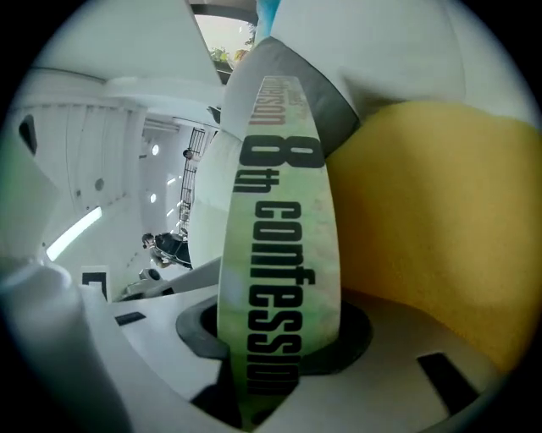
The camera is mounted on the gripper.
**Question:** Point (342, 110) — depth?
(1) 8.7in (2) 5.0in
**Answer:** (2) 5.0in

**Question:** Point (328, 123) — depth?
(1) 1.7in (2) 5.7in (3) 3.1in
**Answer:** (2) 5.7in

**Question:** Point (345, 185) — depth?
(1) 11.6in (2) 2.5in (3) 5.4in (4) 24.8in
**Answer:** (3) 5.4in

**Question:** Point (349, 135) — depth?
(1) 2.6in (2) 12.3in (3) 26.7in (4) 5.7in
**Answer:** (4) 5.7in

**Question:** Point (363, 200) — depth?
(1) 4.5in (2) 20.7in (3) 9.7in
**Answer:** (1) 4.5in

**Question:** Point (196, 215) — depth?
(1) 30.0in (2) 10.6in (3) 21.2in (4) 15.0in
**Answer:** (4) 15.0in

